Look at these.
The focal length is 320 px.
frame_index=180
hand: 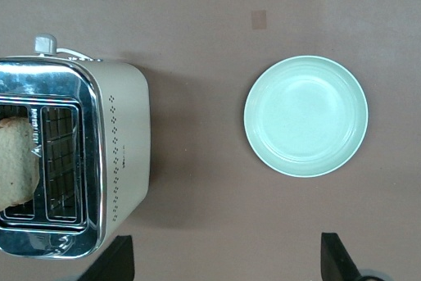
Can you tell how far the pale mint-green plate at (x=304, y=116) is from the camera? Approx. 527mm.
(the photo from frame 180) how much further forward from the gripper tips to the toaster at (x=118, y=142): Approx. 249mm.
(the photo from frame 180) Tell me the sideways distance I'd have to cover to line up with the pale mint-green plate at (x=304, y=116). 102mm to the right.
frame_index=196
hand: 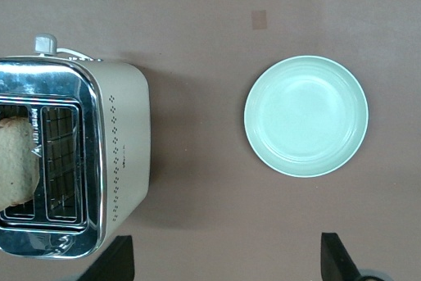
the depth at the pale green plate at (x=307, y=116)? Approx. 527mm.
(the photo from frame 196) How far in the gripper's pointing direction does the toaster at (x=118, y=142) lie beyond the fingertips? Approx. 248mm.
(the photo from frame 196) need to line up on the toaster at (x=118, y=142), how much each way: 159mm to the left, 13mm up.
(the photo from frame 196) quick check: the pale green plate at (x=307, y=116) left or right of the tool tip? Right.
